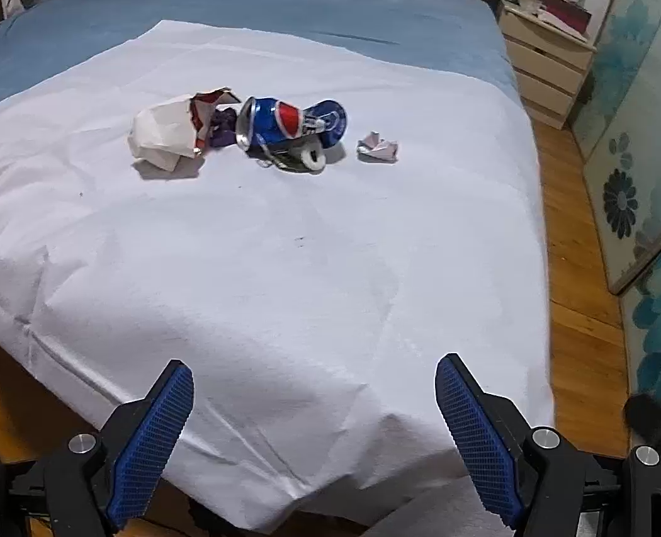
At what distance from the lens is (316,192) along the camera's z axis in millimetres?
320

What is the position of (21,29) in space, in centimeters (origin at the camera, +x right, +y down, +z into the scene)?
(-97.6, -77.0, 75.8)

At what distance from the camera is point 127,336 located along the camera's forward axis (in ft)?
0.705

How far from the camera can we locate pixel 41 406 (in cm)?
60.3

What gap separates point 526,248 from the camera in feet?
1.045

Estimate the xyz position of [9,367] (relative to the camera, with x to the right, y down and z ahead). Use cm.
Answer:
(-72.1, 22.8, 63.4)

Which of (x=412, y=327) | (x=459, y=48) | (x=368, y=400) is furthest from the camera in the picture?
(x=459, y=48)

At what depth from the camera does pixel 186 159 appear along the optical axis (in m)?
0.353

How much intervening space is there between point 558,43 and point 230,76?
63.56 inches

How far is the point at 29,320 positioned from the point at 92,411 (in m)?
0.084

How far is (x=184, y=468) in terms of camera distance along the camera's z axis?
0.690 ft

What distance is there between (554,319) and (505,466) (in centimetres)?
103.2

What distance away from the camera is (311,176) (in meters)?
0.339

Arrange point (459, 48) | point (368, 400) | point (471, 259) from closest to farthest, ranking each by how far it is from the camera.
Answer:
point (368, 400)
point (471, 259)
point (459, 48)

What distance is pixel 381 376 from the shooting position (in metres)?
0.207

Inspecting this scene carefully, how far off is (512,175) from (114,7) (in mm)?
1154

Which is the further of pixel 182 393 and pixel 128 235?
pixel 128 235

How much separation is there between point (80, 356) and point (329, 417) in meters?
0.173

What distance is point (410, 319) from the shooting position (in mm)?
241

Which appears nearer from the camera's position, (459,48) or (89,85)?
(89,85)

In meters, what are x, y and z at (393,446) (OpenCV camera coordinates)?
(0.036, 0.097, 0.196)

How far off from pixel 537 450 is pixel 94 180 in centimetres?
38.8

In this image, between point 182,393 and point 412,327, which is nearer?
point 182,393
